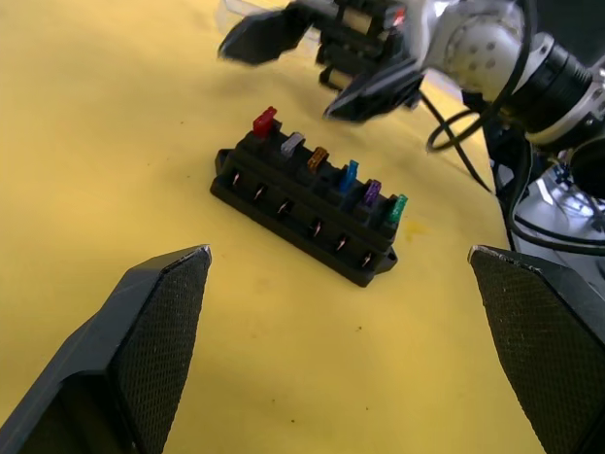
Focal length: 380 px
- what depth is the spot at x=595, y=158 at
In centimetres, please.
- I'd estimate 27.4 cm.
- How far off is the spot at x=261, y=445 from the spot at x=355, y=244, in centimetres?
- My estimate is 9.7 cm.
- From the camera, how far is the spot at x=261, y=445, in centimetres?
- Close to 12.7 cm.
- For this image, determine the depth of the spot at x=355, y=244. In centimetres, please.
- It's roughly 18.8 cm from the lens.
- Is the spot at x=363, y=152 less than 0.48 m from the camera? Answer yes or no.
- yes
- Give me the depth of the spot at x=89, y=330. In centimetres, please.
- The spot at x=89, y=330 sits about 6.1 cm away.
